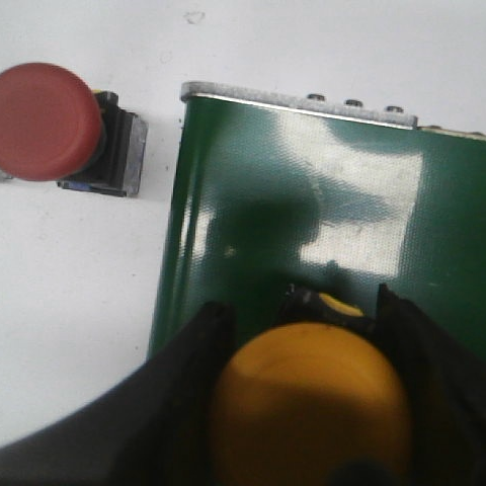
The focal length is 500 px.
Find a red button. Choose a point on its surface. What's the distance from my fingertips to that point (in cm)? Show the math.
Where the fingertips would meet: at (301, 364), depth ≈ 11.6 cm
Red button: at (41, 124), depth ≈ 15.9 cm
Ahead = object depth − fingertip depth = 15.9 − 11.6 = 4.3 cm
Right of the fingertips ≈ -8.2 cm
Down from the fingertips ≈ -6.4 cm
Straight-line distance = √(ahead² + right² + down²) = √(4.3² + (-8.2)² + (-6.4)²) = 11.3 cm
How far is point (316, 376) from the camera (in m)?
0.095
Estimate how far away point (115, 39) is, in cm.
23.5
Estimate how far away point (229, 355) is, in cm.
10.8
